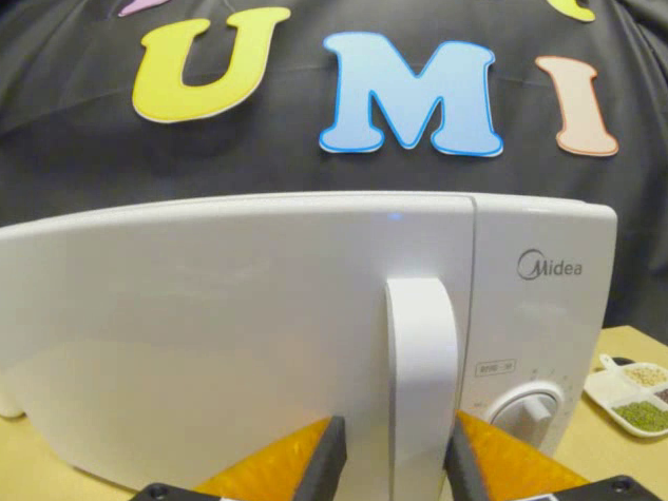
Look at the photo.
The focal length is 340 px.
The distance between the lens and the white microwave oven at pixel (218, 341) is 13 cm.
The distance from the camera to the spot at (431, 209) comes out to 12 cm.
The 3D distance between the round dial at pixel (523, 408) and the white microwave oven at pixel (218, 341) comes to 14 cm.
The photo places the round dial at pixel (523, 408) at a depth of 12 cm.
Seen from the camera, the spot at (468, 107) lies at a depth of 58 cm.
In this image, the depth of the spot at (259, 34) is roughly 57 cm.
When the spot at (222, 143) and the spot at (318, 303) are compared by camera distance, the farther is the spot at (222, 143).
